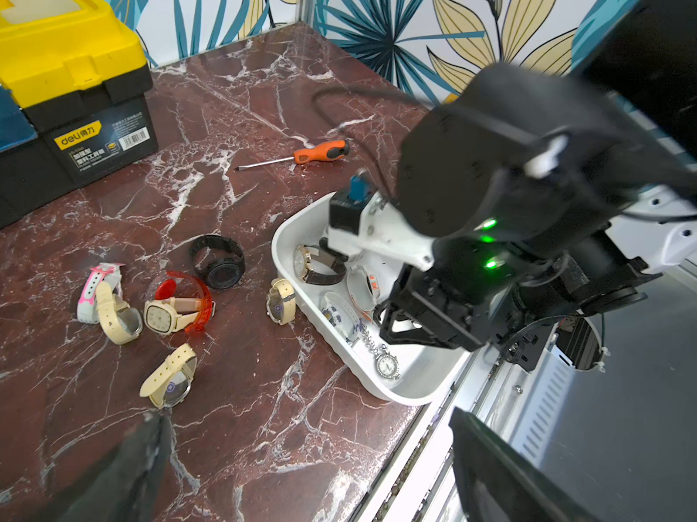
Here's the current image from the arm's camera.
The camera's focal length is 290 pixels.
If the gripper moved sideways into the cream-strap watch at 166,386, which side of the gripper, left or right, would trail behind the contact, as the camera sees it? Answer: Right
In a copy of this image mirrored left-to-right, is the cream-strap watch at 166,386 to the right or left of the stray watch at 282,292? Answer: Right
After the wrist spins the camera 360 degrees about its viewing axis, where does the storage box at 23,80 appear, right or left? Answer: Left
Left or right: which direction should I push the storage box at 23,80 to close its gap with the photo's centre line? Answer: Right
